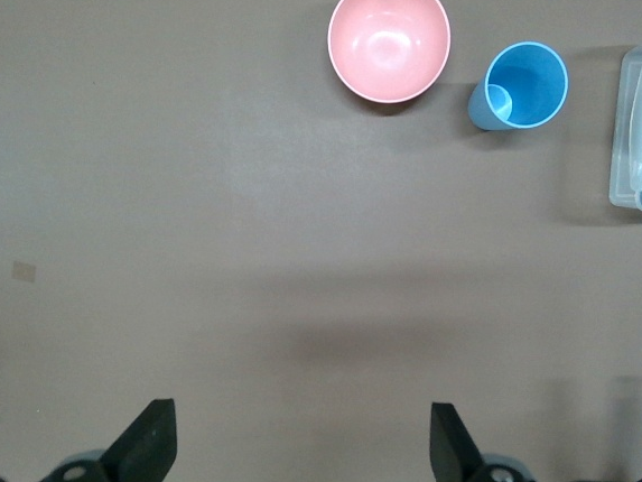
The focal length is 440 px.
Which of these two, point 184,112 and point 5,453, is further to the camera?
point 5,453

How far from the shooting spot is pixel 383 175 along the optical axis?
0.548 metres

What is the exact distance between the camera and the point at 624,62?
0.520 metres

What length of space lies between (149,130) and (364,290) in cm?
34.1

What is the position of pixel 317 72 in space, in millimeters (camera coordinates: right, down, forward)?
(-4, -208, 540)

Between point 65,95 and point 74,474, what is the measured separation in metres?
0.573

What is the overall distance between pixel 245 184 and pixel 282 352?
0.739 ft

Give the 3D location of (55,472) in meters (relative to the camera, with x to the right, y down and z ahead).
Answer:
(-0.065, 0.057, 0.106)

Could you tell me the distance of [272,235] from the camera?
0.561 m

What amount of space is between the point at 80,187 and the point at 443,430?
1.879 ft

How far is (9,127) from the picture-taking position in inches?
22.15

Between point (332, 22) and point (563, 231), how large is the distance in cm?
38.2

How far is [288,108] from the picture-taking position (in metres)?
0.546

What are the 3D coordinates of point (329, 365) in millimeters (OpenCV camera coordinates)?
(12, 167, 574)

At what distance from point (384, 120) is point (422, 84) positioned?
0.067 metres

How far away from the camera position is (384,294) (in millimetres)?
562

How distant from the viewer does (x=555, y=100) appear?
43.7cm

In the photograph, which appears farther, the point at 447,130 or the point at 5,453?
the point at 5,453

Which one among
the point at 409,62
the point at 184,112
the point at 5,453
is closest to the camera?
the point at 409,62

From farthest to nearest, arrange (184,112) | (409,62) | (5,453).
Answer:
(5,453), (184,112), (409,62)

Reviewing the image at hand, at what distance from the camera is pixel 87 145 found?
1.839 ft

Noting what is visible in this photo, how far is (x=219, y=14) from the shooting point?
53.9 centimetres

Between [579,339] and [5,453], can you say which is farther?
[5,453]
